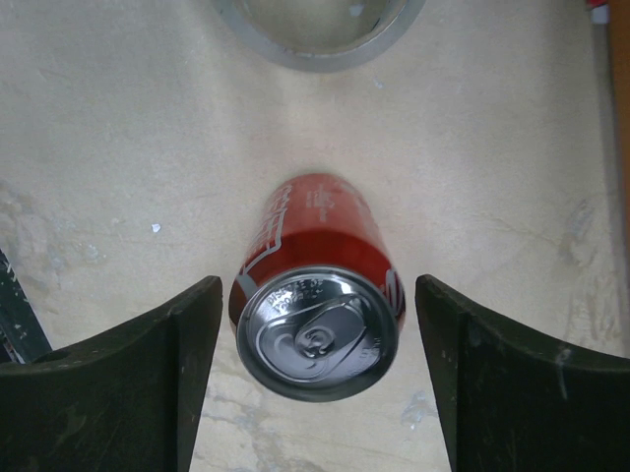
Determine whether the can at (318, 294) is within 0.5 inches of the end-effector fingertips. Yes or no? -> no
